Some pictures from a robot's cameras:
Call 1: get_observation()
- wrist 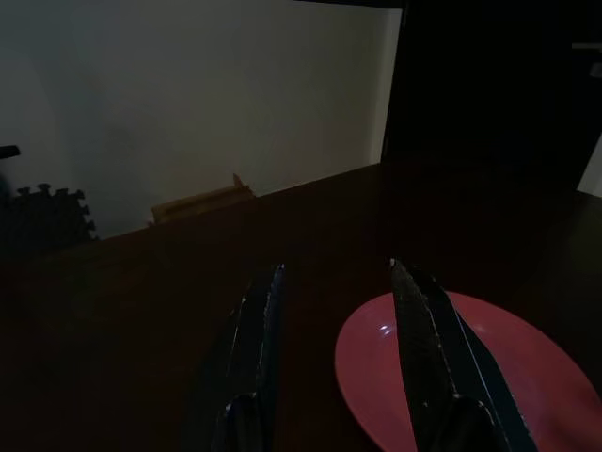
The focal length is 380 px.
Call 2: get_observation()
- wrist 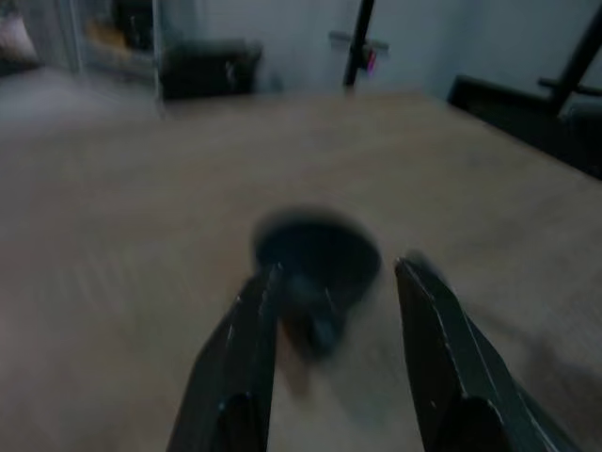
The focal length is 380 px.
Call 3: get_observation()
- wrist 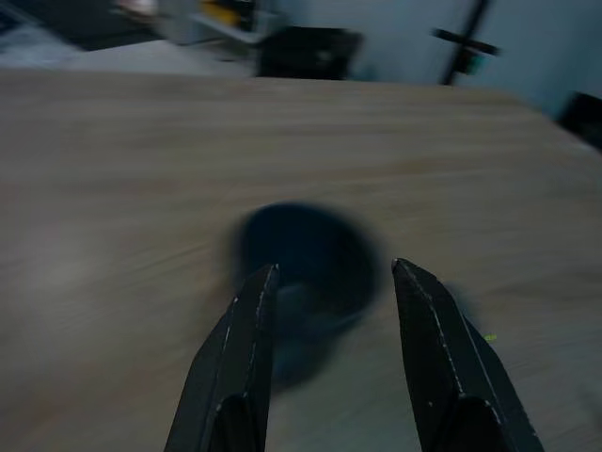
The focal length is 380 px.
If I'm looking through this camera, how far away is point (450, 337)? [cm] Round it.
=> 7cm.
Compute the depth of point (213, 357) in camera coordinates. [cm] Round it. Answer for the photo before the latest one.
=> 7cm.
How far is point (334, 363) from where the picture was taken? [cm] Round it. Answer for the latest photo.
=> 22cm.
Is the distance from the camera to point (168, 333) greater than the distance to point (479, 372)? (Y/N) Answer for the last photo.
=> Y.
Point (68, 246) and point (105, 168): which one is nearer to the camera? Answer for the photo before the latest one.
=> Point (68, 246).
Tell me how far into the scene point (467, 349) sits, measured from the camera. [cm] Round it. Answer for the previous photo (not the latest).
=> 7cm.
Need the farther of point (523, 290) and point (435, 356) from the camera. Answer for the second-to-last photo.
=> Point (523, 290).
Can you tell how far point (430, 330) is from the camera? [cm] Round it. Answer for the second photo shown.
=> 8cm.
